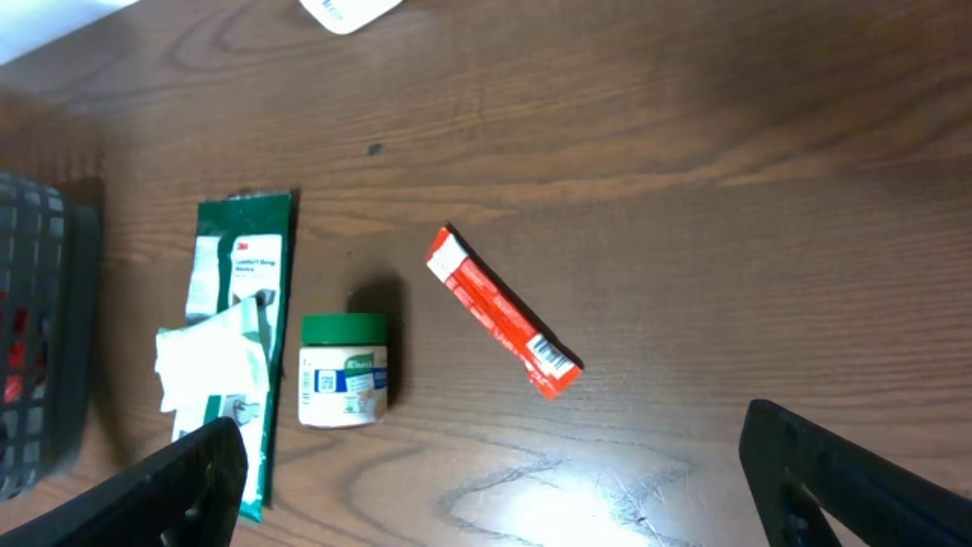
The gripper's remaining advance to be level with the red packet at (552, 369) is 213 mm.
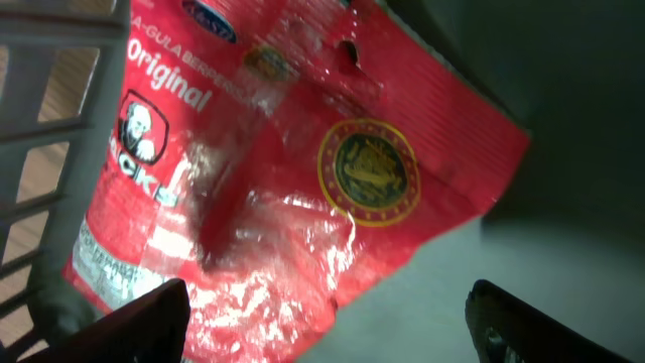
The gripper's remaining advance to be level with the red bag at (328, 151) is 12 mm.
